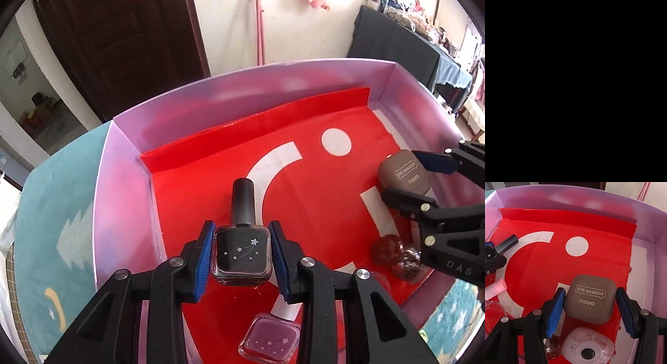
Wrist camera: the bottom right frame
Grasp planning: width of the eye shadow case at x=591, y=300? (in cm) Return JSON.
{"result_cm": 4.7}
How far off is the pink box at x=666, y=246 from whoever took this picture? (in cm) Return JSON.
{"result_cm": 13.5}
How far is the red liner at x=599, y=234 from me, looking through this camera? (in cm) Return JSON.
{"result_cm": 16.8}
